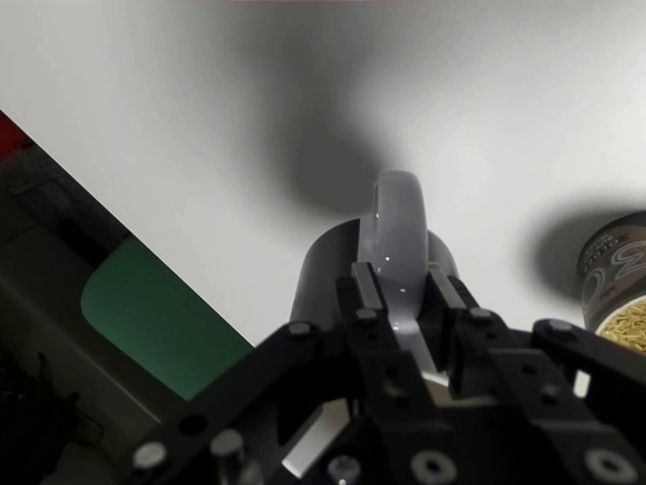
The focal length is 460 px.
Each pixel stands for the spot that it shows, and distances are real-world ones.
Please determine how far apart the point at <144, 154> and the point at <274, 149> are.
=> Straight-line distance, the point at <144, 154> to the point at <274, 149>: 13.9 cm.
Out of the point at <15, 244> and the point at <52, 162>, which one is the farther away?
=> Measured from the camera, the farther of the point at <15, 244> and the point at <52, 162> is the point at <52, 162>.
Answer this for the image: the point at <369, 140> closer to the camera than the point at <144, 154>?
=> yes
Range to the point at <39, 27>?
=> From the viewpoint of this photo, the point at <39, 27> is 40.2 cm away.
I want the one farther from the camera, the point at <563, 430> or the point at <274, 149>.
=> Of the point at <563, 430> and the point at <274, 149>, the one with the larger depth is the point at <274, 149>.
